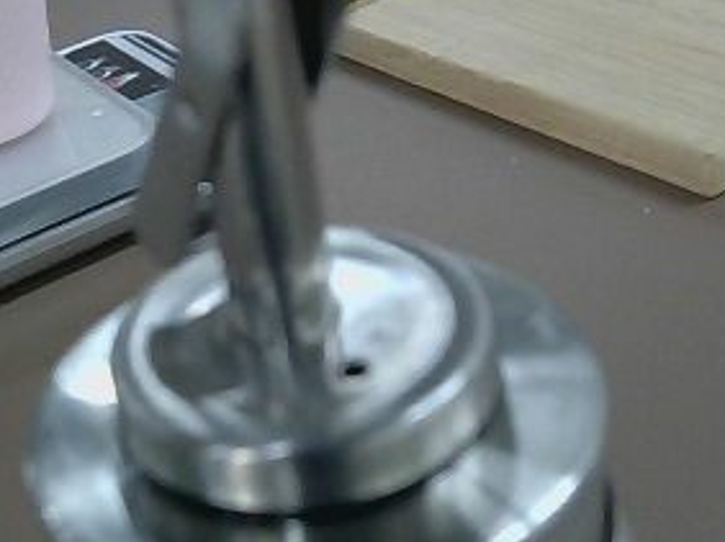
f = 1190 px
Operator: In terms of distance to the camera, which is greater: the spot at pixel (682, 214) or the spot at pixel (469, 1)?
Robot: The spot at pixel (469, 1)
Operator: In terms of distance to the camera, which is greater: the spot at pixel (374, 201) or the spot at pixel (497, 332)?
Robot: The spot at pixel (374, 201)
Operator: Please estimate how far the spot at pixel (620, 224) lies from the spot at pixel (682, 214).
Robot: Around 21 millimeters
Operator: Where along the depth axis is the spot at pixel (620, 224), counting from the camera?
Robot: Around 416 millimeters
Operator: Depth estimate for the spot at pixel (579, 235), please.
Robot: Around 413 millimeters
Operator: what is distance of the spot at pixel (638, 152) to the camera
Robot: Around 438 millimeters
